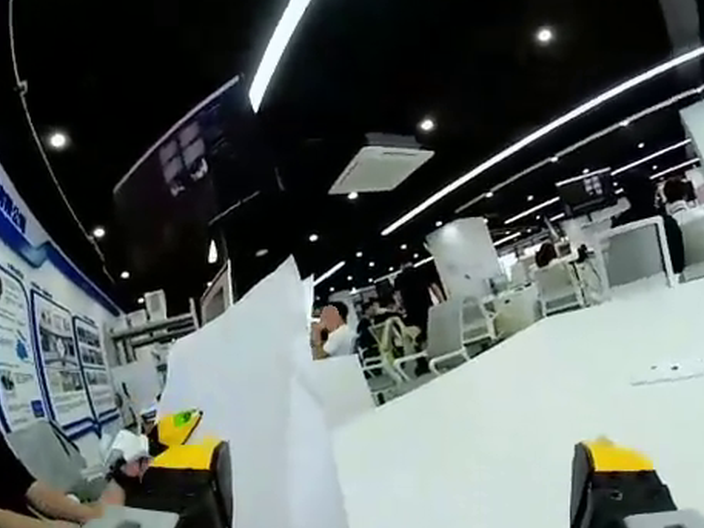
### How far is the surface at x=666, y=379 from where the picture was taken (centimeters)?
About 20.4 cm.

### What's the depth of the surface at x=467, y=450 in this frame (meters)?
The camera is 0.284 m from the surface at x=467, y=450.

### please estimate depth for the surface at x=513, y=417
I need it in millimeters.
That's 317 mm.

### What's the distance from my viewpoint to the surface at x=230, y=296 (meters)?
Close to 0.686 m.

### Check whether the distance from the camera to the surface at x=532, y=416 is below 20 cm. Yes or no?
No.

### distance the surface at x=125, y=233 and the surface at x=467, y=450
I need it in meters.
My estimate is 1.091 m.

